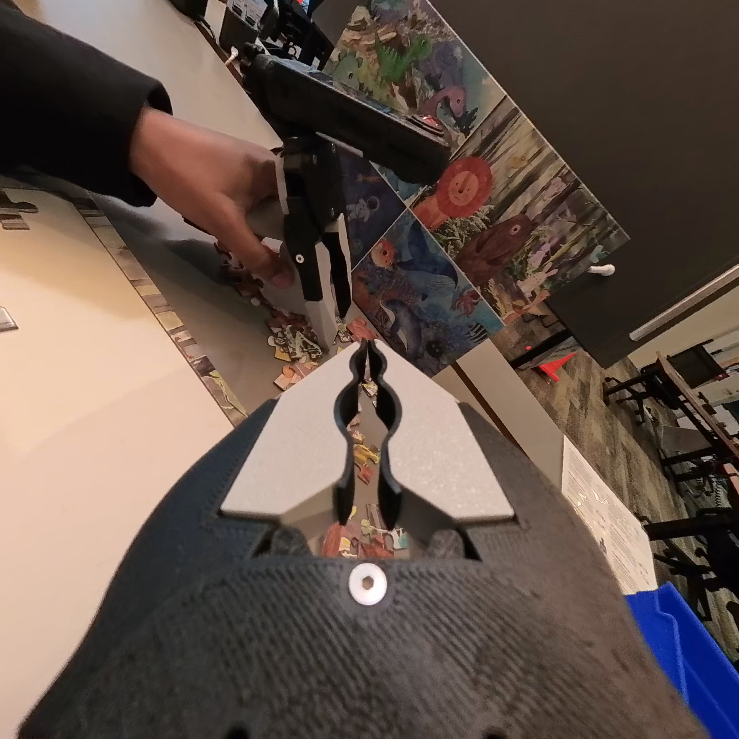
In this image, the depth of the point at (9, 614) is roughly 118 mm.
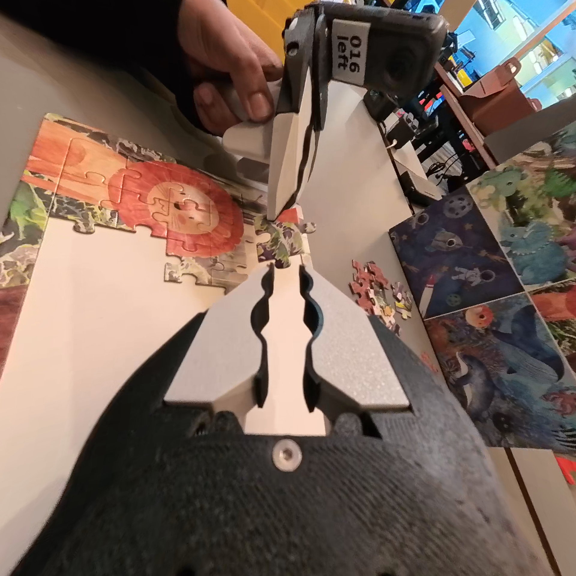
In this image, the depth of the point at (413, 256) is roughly 354 mm.
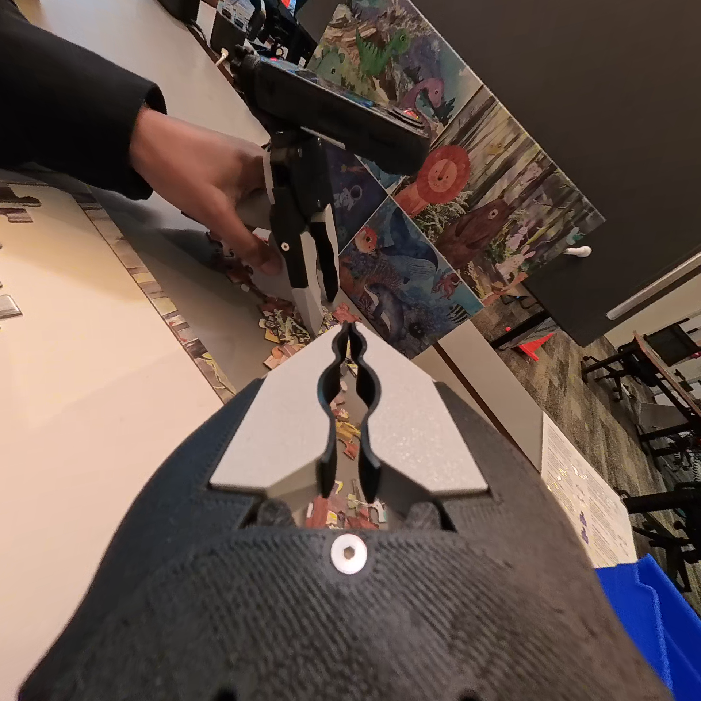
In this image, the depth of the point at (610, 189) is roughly 269 mm.
